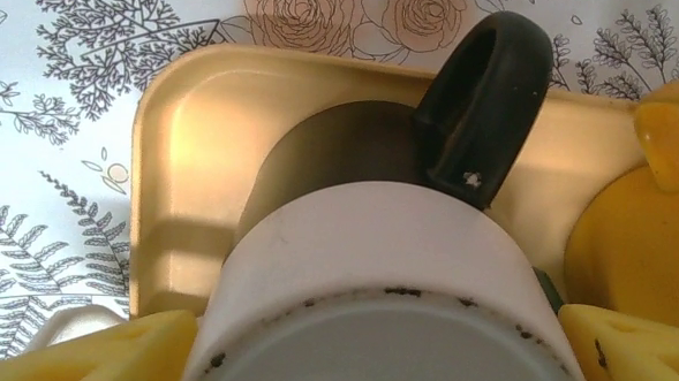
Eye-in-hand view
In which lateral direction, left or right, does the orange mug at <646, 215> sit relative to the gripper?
right
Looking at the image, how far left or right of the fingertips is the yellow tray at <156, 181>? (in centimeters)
left by 8
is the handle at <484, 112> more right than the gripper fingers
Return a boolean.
true
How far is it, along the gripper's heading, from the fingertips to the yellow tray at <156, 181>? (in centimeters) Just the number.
7
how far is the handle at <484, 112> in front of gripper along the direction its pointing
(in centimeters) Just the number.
2
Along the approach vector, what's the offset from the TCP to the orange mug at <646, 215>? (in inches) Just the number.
2
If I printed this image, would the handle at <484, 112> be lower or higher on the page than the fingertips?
higher
